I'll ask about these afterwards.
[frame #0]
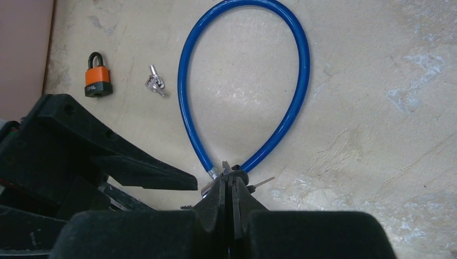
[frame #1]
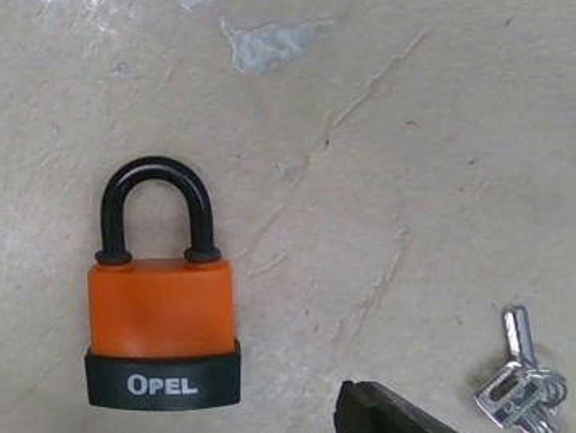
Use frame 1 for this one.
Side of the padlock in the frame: left.
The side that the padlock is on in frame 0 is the left.
